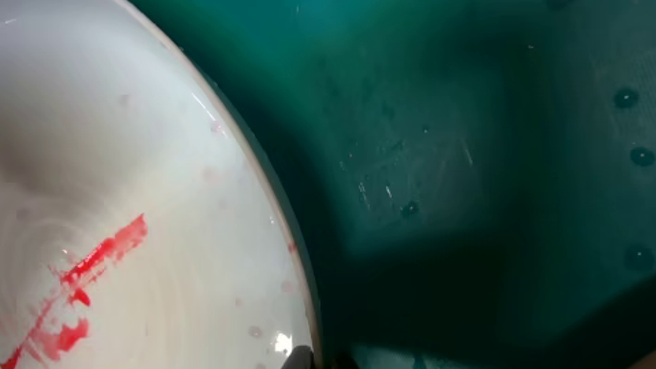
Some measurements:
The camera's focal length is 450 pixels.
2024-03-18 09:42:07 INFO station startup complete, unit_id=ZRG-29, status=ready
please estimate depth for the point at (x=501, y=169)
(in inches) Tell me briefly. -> 3.5 inches from the camera.
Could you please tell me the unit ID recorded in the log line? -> The unit ID is ZRG-29.
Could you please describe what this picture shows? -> A close view shows part of a round white dish with red smears on it, against a dark green surface dotted with water droplets.
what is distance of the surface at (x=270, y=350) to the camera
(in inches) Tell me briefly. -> 4.4 inches.
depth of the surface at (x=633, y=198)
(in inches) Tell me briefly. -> The depth is 3.3 inches.
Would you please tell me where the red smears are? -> The red smears are on the white dish.
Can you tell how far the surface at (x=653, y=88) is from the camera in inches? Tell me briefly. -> The surface at (x=653, y=88) sits about 3.1 inches away.
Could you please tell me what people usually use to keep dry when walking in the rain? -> An umbrella or raincoat
